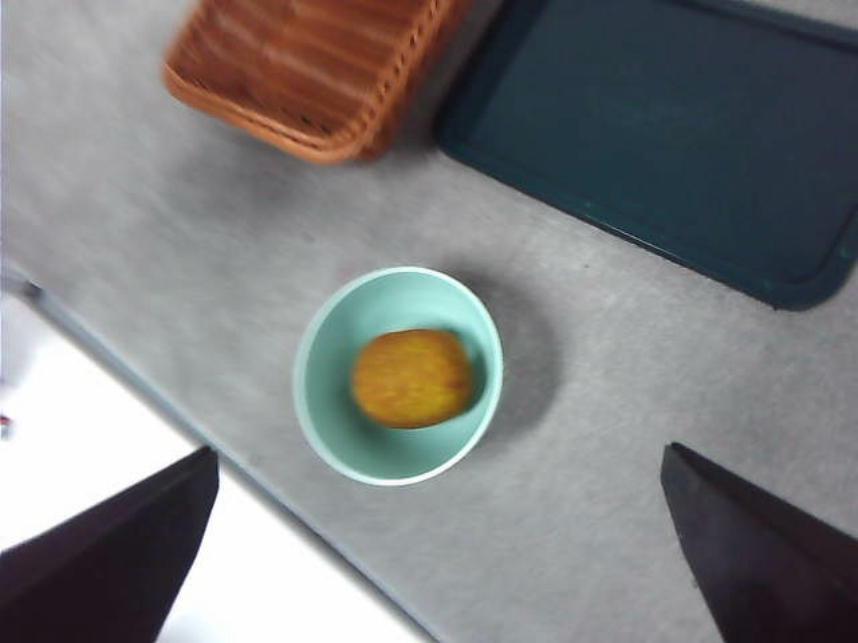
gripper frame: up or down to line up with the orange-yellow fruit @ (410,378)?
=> It's down in the gripper's frame.
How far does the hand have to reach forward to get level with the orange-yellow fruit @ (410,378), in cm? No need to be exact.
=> It's 20 cm.
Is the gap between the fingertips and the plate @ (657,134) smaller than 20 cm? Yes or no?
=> No.
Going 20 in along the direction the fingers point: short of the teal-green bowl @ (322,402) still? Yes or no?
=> No.
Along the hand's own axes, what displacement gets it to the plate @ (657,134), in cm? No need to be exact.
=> In the end effector's own frame, reaching the plate @ (657,134) takes a move of 13 cm right, 4 cm up and 28 cm forward.
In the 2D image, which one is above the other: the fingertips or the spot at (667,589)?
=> In the 2D image, the fingertips are above the spot at (667,589).
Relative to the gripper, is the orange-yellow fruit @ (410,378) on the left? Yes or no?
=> Yes.
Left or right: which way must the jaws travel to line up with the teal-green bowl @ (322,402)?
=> Left, I think.
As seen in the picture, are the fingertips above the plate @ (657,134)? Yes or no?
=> No.
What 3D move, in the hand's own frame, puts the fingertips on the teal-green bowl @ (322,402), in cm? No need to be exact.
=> Move the gripper 7 cm left, 10 cm down and 20 cm forward.
